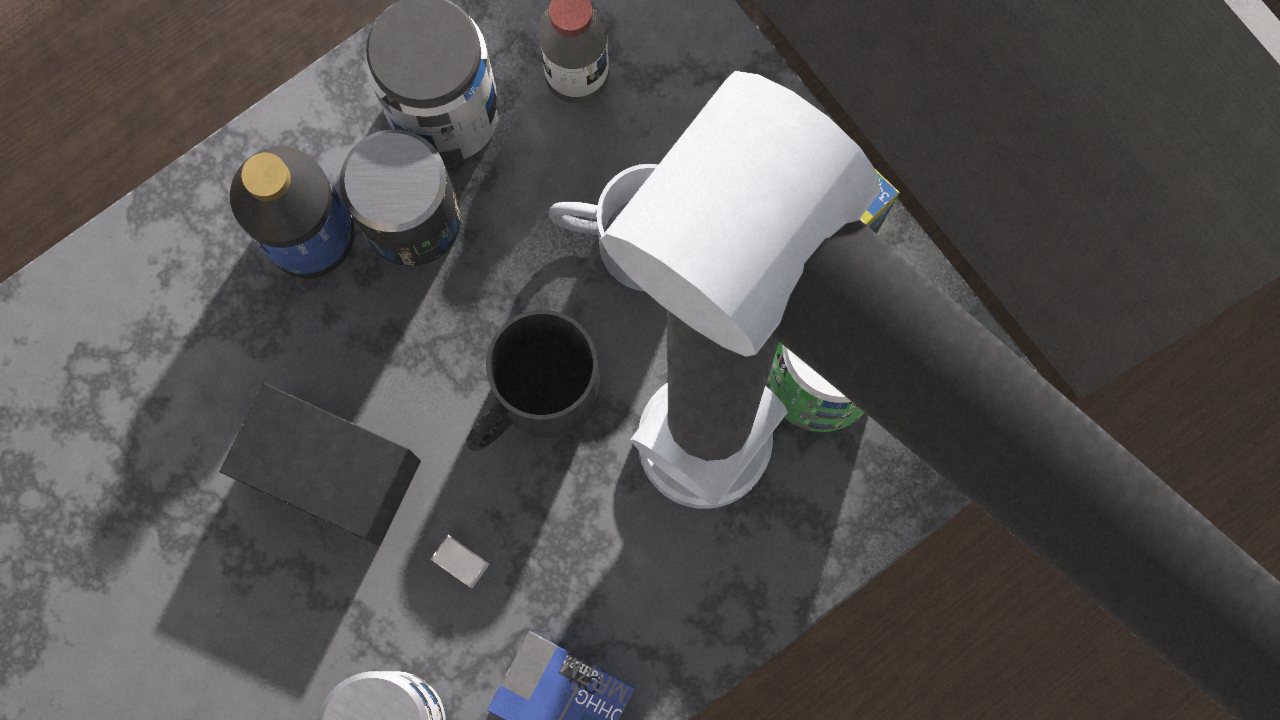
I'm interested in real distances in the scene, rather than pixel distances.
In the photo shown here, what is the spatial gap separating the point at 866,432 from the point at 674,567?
0.17m

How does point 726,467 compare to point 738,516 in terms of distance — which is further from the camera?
point 738,516

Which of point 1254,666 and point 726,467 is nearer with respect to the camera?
point 1254,666

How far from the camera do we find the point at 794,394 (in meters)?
1.17

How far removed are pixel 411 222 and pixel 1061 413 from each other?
2.017 feet

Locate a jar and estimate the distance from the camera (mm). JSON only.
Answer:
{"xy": [434, 75], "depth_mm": 1175}

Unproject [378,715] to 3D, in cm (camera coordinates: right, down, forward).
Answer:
(-17.1, 23.3, 112.6)

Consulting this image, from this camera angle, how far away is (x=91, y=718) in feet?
4.05

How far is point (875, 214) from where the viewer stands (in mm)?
1112

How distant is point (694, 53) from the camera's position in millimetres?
1323

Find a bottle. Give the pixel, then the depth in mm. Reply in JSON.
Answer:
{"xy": [574, 50], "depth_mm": 1218}

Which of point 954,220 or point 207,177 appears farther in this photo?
point 954,220

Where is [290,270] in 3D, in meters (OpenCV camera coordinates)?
(-0.258, -0.066, 1.271)

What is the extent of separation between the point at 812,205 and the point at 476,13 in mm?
753

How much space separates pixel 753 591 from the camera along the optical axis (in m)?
1.25

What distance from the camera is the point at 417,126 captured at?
3.988 feet

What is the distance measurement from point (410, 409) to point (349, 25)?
862 millimetres

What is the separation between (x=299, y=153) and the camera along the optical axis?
1189 mm

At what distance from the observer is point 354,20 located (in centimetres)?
200.5
